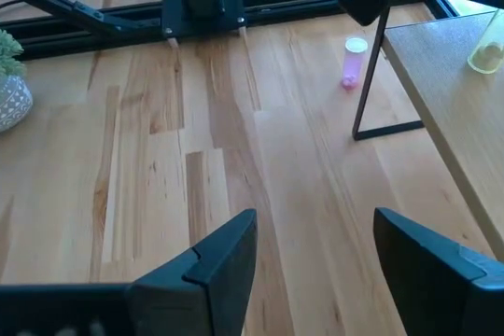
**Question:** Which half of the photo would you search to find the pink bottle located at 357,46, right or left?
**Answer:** Right.

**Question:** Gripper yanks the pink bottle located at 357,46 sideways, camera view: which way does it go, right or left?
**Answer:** Left.

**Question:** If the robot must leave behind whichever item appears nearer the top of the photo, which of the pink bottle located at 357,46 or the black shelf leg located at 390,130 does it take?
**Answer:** The black shelf leg.

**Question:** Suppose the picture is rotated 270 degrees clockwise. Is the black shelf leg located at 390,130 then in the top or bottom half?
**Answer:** Top.

